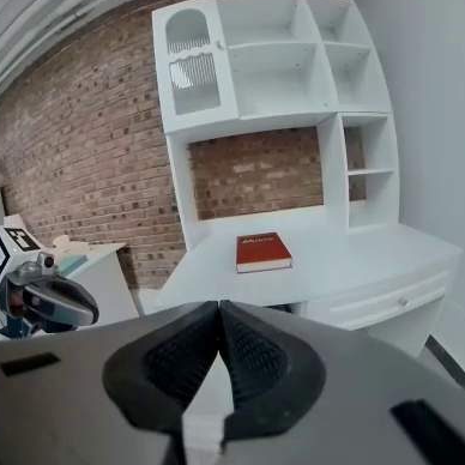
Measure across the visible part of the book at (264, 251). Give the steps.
True size ≈ 17.8 cm
Edges: (236, 255), (288, 249)
Size in the image = sqrt((288 - 236)^2 + (255 - 249)^2) = 52 px
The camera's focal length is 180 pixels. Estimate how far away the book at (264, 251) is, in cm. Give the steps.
Depth = focal length * true size / size in the image = 180 * 17.8 / 52 = 61.6 cm
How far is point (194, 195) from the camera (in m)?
1.045
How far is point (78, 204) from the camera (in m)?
1.151
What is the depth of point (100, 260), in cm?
89.4
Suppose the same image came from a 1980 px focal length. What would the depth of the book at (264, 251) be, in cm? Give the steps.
Depth = focal length * true size / size in the image = 1980 * 17.8 / 52 = 677.8 cm
